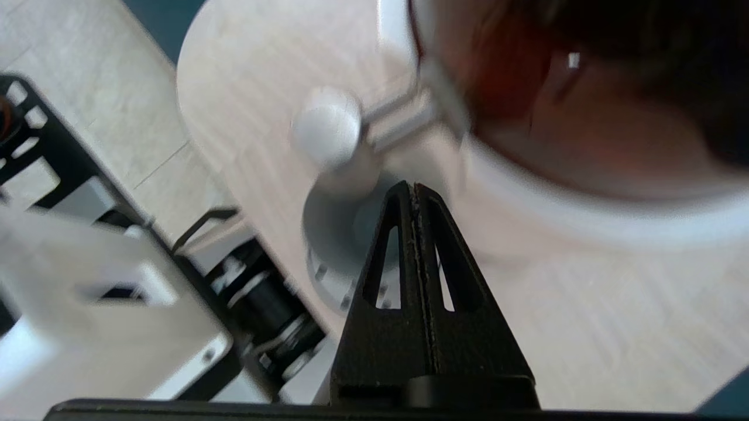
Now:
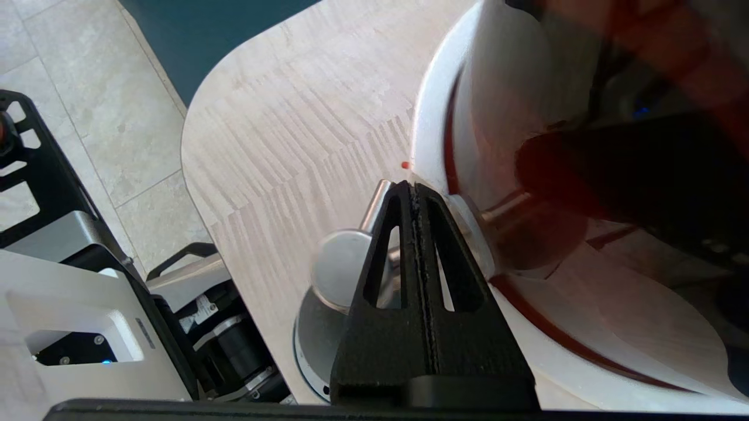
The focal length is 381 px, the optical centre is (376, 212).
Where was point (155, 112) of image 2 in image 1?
[154, 89]
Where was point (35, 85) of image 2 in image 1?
[34, 77]
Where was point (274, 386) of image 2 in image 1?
[311, 333]
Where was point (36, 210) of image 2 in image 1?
[57, 181]
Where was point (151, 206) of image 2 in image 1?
[167, 181]
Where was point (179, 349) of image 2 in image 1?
[210, 295]
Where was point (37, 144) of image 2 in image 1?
[44, 120]
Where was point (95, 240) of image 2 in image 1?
[111, 205]
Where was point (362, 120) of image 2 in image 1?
[350, 47]
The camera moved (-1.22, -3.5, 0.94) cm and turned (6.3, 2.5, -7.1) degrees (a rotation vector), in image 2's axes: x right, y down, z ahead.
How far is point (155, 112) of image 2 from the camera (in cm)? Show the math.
Same point in image 1: (154, 89)
Lens distortion: small
With the camera's turn undone = (154, 89) rotated by (-6.3, -2.5, 7.1) degrees = (153, 104)
Disparity in y = 104 - 112 = -8 px, too small to triangulate
Depth ≈ 142.2 cm
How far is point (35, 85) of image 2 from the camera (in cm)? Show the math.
Same point in image 1: (34, 77)
Lens distortion: small
With the camera's turn undone = (34, 77) rotated by (-6.3, -2.5, 7.1) degrees = (34, 77)
Disparity in y = 77 - 85 = -8 px, too small to triangulate
Depth ≈ 153.0 cm
